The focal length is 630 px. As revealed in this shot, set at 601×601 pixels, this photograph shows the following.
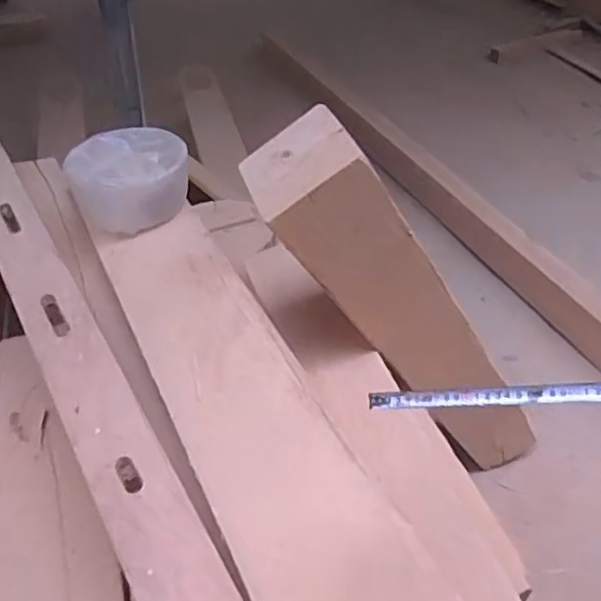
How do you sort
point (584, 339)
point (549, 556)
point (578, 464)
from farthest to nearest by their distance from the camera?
point (584, 339), point (578, 464), point (549, 556)

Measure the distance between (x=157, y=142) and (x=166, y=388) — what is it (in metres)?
0.425

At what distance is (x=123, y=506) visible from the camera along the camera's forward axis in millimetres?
570

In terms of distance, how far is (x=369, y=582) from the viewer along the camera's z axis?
1.771 feet

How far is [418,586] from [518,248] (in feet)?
4.778

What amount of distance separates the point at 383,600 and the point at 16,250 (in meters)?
0.634

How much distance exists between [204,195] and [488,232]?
0.895 metres

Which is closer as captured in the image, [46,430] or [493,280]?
[46,430]

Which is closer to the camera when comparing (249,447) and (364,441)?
(249,447)

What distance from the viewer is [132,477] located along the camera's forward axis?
0.613 meters

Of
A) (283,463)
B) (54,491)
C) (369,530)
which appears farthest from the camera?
(54,491)

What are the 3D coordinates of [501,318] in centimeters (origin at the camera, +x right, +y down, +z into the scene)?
(58.0, 5.1, 182.0)

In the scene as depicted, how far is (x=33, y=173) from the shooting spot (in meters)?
1.102

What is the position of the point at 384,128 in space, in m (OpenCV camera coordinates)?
(0.306, -0.626, 2.293)

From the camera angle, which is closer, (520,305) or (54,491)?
(54,491)

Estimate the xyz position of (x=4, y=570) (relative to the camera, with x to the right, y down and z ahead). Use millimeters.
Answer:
(-313, 286, 666)

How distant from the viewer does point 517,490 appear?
55.29 inches

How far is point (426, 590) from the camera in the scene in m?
0.529

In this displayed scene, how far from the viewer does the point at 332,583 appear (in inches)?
21.32

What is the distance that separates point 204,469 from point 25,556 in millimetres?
235

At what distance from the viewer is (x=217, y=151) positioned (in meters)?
2.197

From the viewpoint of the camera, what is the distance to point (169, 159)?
3.022 feet

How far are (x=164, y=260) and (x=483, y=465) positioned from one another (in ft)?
3.091
